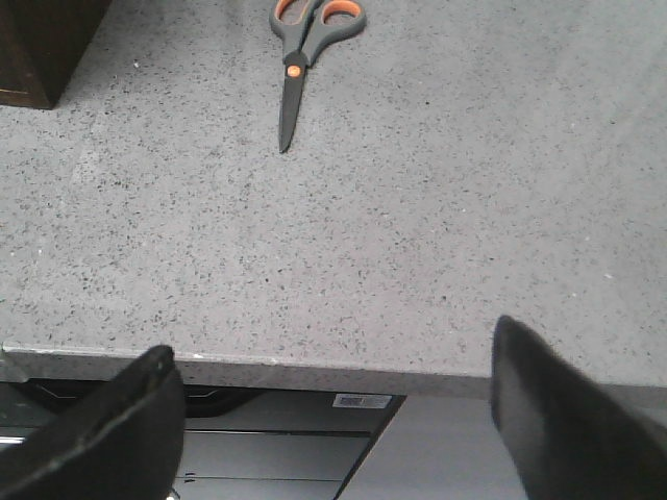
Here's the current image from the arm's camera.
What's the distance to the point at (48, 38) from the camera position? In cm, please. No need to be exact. Roughly 34 cm
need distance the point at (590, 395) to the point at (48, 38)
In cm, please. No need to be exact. Roughly 37 cm
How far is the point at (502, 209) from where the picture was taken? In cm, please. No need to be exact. Roughly 34 cm
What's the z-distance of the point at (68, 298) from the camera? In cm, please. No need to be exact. Roughly 28 cm
